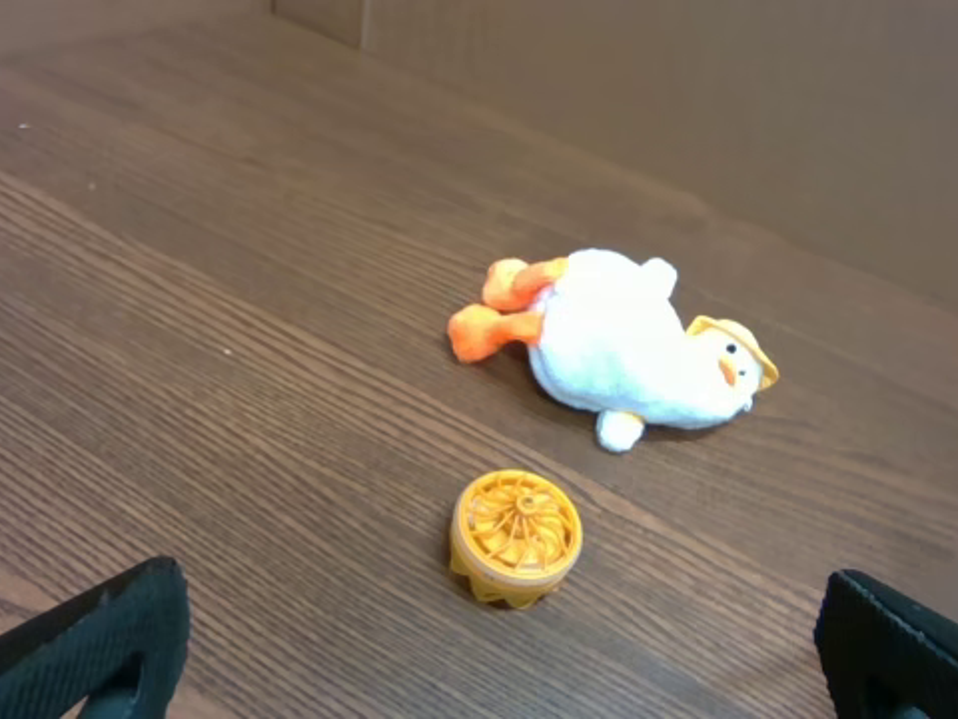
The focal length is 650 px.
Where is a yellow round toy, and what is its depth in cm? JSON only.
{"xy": [515, 520], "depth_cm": 25.0}
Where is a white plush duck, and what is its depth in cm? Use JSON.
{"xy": [639, 370], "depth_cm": 31.0}
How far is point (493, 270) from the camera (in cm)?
36.2
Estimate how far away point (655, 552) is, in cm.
28.9
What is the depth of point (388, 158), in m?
0.497
